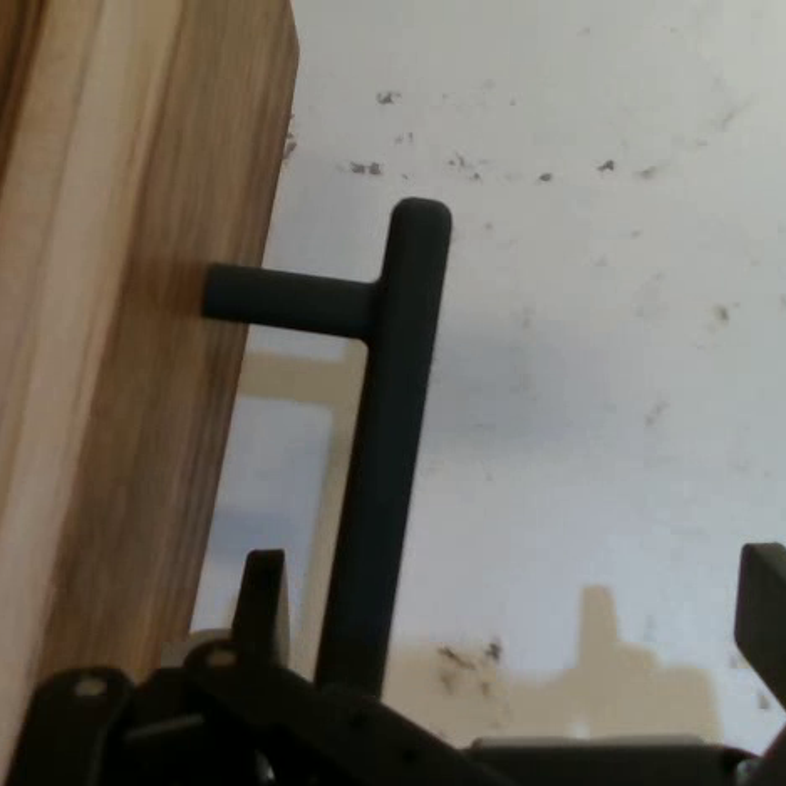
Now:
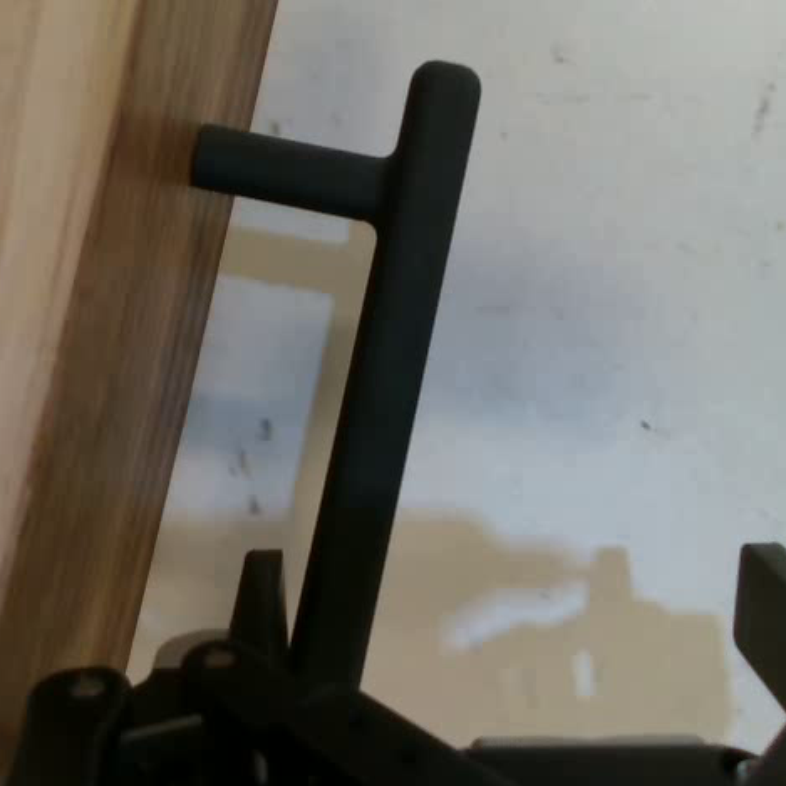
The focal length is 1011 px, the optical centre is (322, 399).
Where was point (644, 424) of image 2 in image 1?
out of view
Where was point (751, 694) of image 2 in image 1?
out of view
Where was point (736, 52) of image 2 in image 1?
out of view
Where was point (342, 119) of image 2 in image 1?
out of view
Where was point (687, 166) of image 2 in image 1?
out of view
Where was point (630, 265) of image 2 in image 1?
out of view
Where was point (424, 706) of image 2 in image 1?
out of view
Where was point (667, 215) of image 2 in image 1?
out of view
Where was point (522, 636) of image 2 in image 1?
out of view
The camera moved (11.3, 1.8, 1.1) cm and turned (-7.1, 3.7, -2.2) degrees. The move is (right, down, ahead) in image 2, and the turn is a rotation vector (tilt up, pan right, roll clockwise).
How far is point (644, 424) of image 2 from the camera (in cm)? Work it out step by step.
Same point in image 1: out of view, so can't triangulate
Depth by eye ≈ 26.8 cm
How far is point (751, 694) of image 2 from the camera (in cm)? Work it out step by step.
Same point in image 1: out of view, so can't triangulate
Depth by eye ≈ 25.7 cm
